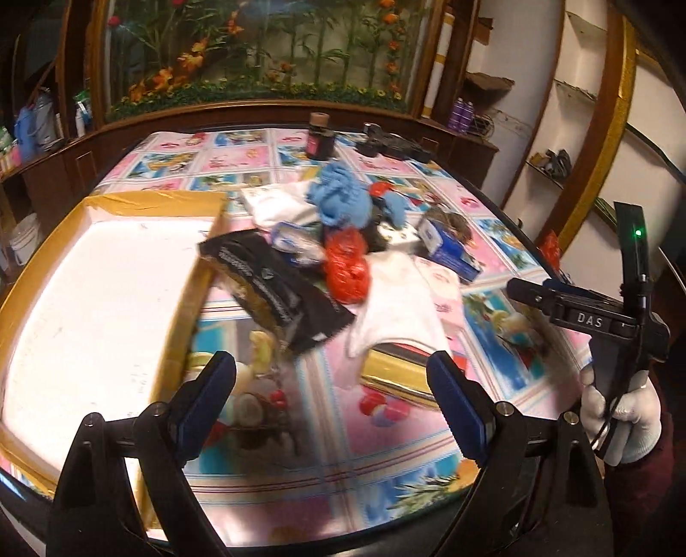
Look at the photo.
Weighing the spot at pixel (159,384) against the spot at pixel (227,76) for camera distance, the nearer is the spot at pixel (159,384).
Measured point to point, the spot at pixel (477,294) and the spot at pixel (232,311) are 26.0 cm apart.
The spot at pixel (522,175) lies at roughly 103.1 cm from the camera.
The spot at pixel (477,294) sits 27.4 cm from the camera.
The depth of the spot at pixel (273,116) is 110.9 cm.
